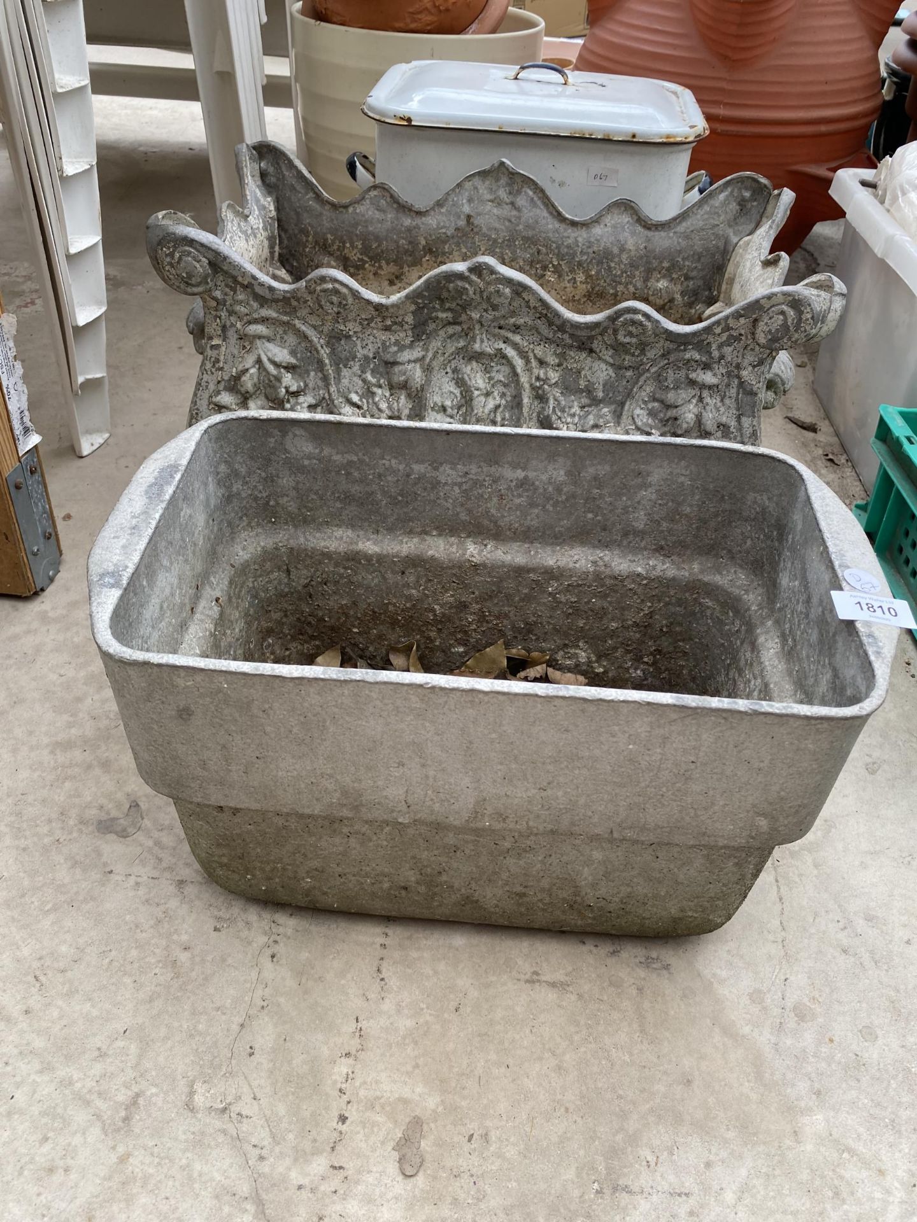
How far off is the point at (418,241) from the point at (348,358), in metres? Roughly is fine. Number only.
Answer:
0.2
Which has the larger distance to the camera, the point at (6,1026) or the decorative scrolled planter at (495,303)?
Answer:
decorative scrolled planter at (495,303)
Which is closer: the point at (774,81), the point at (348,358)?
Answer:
point at (348,358)
